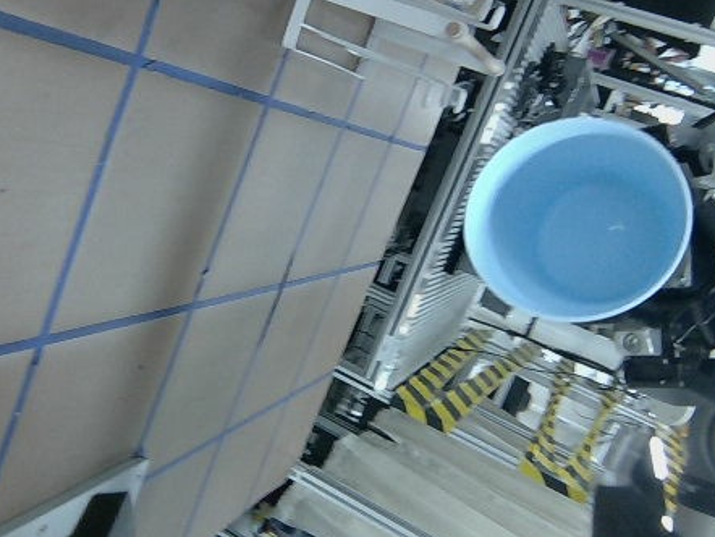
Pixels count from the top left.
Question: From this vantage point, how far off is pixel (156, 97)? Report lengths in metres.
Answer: 0.607

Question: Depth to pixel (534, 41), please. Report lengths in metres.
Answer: 1.932

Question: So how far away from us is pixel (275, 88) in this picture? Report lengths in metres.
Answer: 0.793

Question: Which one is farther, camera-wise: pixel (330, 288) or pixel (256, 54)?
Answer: pixel (330, 288)

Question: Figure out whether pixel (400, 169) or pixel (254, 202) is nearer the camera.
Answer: pixel (254, 202)

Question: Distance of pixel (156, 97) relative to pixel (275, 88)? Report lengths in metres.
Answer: 0.209

